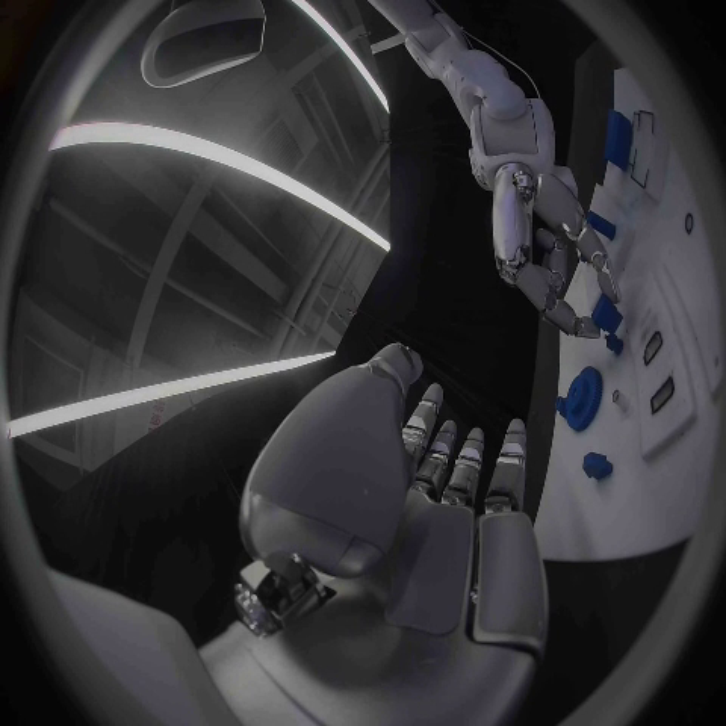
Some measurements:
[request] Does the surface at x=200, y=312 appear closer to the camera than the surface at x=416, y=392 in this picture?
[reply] No
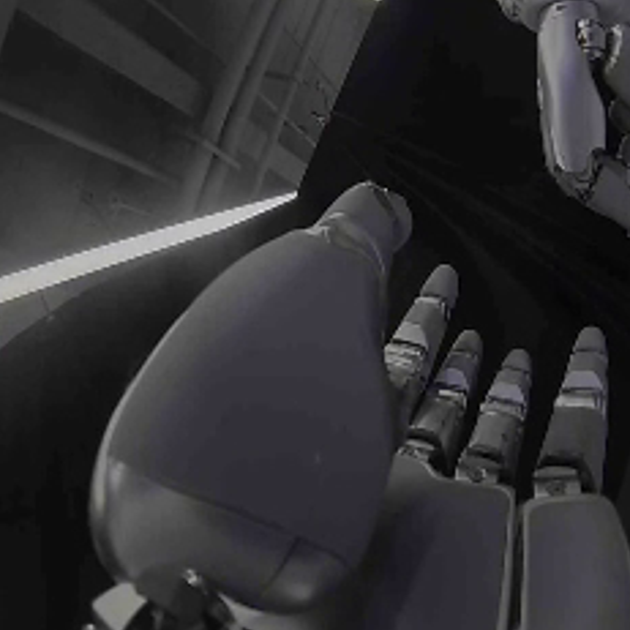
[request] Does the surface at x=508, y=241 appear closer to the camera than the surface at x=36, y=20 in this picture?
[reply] Yes
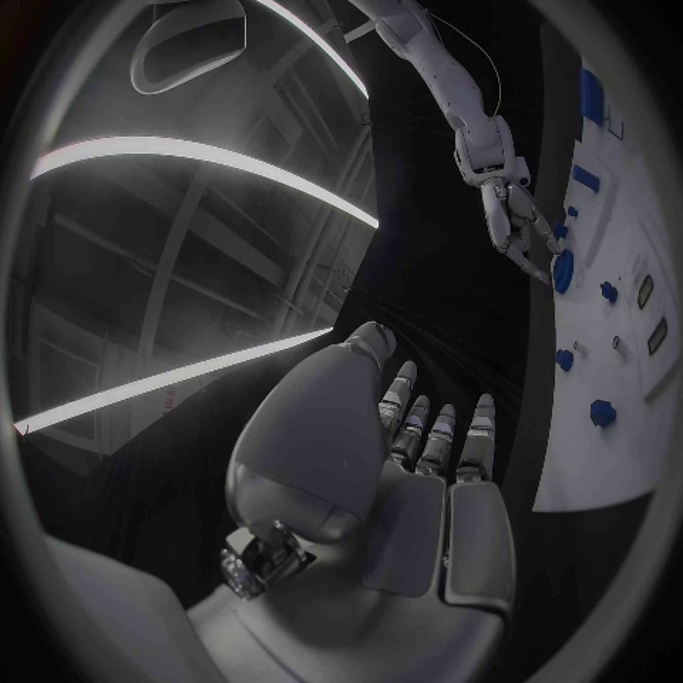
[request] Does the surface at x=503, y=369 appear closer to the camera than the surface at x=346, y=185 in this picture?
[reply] Yes
